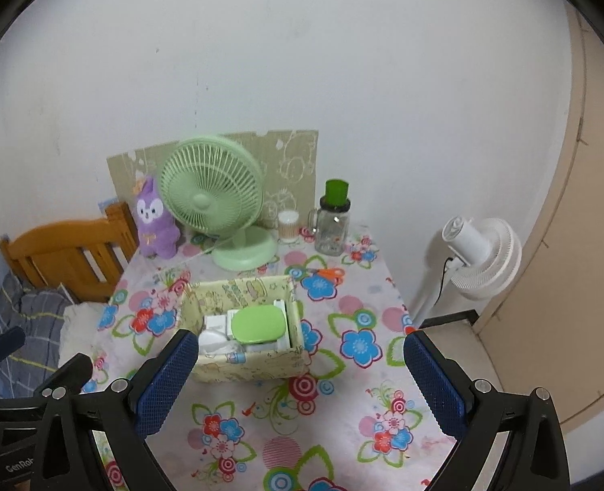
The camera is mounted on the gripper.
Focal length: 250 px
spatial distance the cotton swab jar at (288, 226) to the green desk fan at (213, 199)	253 mm
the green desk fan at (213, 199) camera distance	415 mm
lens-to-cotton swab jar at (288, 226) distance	635 mm
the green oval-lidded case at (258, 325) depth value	392 mm
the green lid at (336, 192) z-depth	530 mm
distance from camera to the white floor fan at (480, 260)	624 mm
